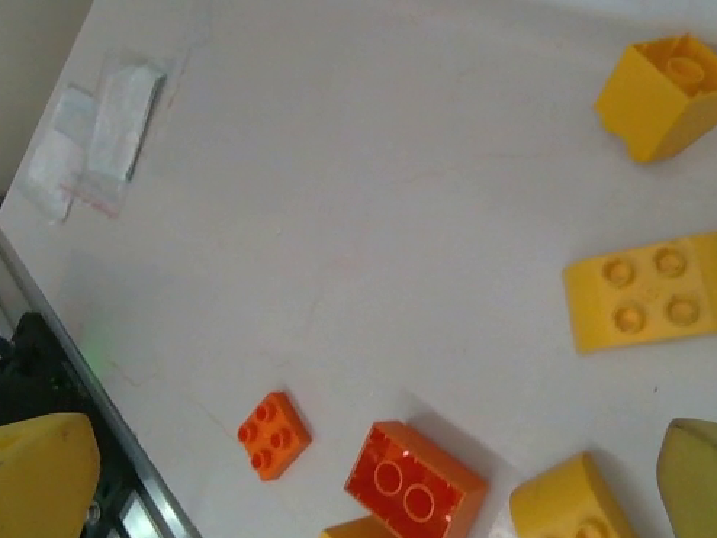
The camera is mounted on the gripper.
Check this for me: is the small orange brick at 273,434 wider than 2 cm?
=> yep
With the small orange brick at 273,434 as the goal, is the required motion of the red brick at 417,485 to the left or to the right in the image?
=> left
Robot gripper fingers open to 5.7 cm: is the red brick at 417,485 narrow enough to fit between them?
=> yep
